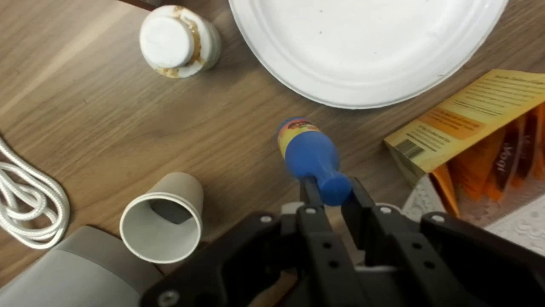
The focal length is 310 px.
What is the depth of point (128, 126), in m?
0.278
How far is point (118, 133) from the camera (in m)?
0.280
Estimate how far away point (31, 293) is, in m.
0.233
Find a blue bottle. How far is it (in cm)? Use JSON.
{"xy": [311, 152], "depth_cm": 17.5}
